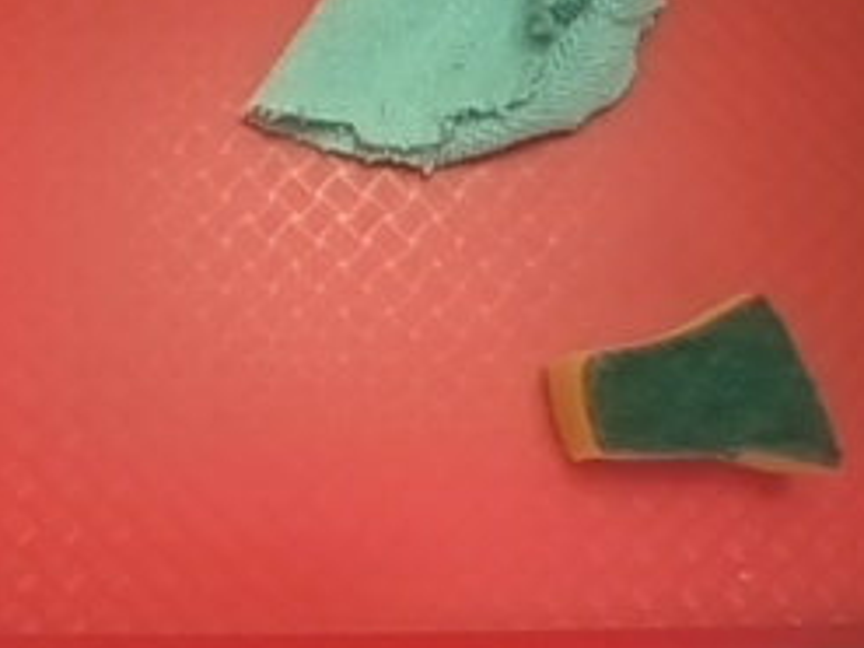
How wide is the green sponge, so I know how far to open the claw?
1.2 in
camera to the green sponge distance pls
10.2 in
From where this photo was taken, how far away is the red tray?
11.2 in
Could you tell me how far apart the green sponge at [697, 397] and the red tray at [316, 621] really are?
4.1 in
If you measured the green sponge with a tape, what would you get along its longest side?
2.4 in
